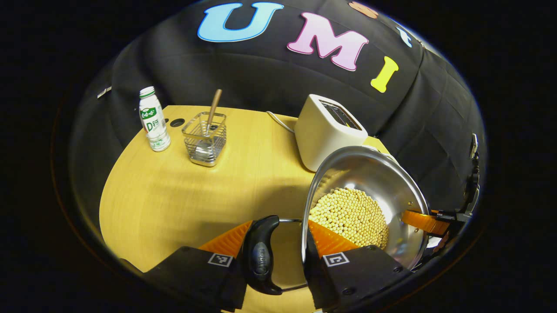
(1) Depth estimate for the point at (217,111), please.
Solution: I'd estimate 480 mm.
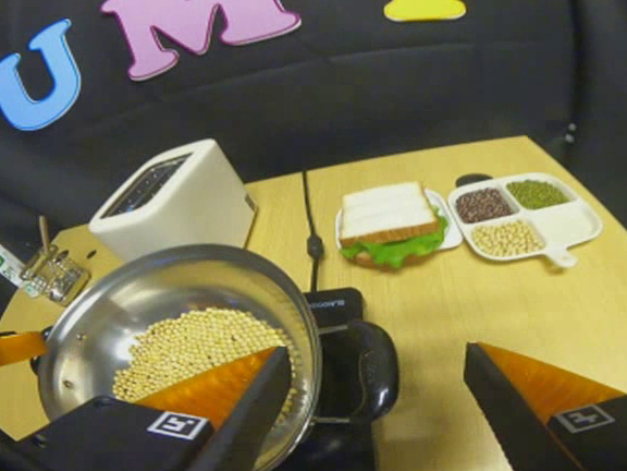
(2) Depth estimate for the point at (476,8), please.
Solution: I'd estimate 430 mm.
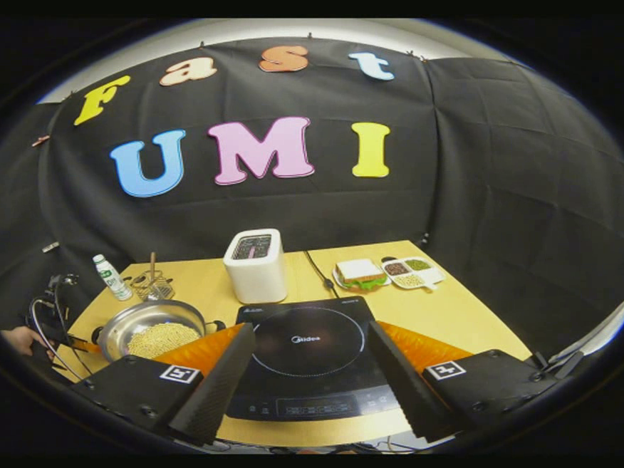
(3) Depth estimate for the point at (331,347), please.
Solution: I'd estimate 312 mm.
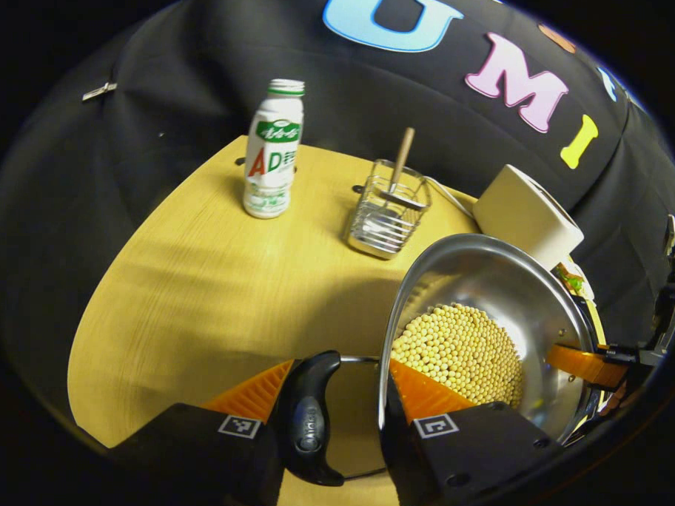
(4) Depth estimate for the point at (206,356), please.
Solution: I'd estimate 164 mm.
